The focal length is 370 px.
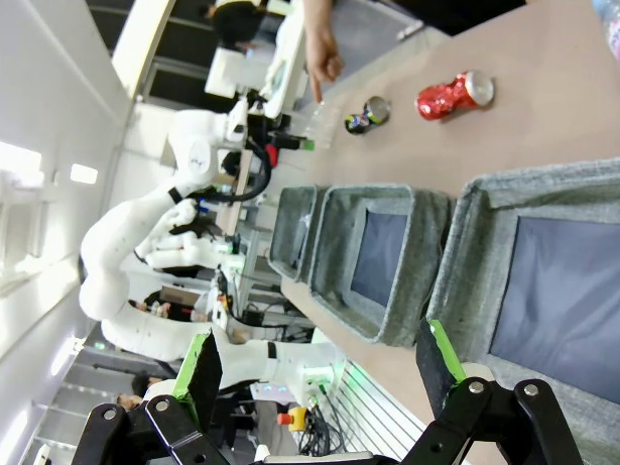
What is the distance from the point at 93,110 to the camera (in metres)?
3.449

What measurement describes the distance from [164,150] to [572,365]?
6134 mm

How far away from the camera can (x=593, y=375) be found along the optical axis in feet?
0.791

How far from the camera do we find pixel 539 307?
1.050 ft

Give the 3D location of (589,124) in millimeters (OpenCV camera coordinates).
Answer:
(291, -114, 296)

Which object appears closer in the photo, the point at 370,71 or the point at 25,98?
the point at 25,98

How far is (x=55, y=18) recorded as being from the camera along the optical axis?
1950 millimetres

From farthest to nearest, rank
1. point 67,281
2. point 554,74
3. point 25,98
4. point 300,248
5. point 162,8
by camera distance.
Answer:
point 162,8
point 67,281
point 25,98
point 300,248
point 554,74

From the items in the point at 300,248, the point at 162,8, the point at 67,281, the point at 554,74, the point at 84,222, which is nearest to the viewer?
the point at 554,74

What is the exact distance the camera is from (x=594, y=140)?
0.950 feet

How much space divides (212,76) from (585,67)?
559.4 cm

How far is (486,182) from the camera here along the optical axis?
0.355 metres

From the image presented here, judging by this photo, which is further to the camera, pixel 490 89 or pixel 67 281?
pixel 67 281

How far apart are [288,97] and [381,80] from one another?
3.717ft

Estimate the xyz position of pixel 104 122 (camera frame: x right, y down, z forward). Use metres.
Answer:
(-2.547, -1.377, 3.972)

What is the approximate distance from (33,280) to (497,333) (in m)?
3.728

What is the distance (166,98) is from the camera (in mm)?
5551

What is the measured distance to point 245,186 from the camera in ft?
7.806

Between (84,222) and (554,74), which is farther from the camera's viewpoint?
(84,222)

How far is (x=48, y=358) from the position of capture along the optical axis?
3.328 metres

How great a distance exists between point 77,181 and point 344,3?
3837mm

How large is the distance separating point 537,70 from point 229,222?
243.2 cm

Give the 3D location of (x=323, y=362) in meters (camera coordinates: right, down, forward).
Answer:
(0.037, 0.361, 0.987)
